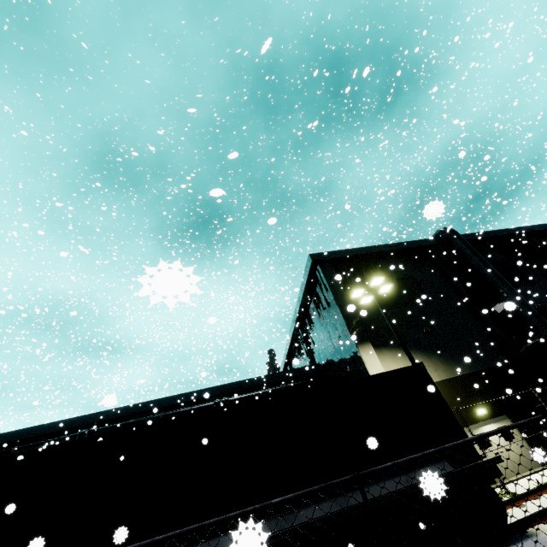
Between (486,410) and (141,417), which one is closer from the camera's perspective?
(486,410)

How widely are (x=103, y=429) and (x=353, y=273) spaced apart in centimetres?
2258

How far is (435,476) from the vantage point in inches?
86.0

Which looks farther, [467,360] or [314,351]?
[314,351]

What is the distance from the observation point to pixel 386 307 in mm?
19938

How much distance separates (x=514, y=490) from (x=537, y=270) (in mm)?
19748

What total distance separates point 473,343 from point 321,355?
452 inches

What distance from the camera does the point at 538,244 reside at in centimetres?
2592

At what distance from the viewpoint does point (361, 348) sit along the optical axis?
16969mm

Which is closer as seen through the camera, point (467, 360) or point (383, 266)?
point (467, 360)

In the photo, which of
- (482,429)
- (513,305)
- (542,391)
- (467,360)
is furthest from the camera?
(542,391)

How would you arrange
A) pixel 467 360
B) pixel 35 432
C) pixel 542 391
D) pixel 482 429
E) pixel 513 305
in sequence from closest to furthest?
pixel 513 305, pixel 467 360, pixel 482 429, pixel 542 391, pixel 35 432

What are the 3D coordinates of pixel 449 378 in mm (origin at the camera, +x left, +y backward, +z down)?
(-10769, -16688, 6388)

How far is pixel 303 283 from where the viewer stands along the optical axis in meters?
23.4

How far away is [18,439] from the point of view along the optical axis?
2045 cm

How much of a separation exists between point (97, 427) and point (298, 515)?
22.7m

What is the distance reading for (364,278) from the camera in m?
21.3

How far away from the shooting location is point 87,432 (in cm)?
2053

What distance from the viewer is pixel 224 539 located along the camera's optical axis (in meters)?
5.65

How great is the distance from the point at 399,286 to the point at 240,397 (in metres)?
15.8

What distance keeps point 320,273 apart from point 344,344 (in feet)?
18.1

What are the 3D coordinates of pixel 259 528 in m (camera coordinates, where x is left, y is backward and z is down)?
(0.06, -1.13, 1.05)

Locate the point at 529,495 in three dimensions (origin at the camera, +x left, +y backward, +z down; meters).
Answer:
(-8.12, -8.67, 7.03)
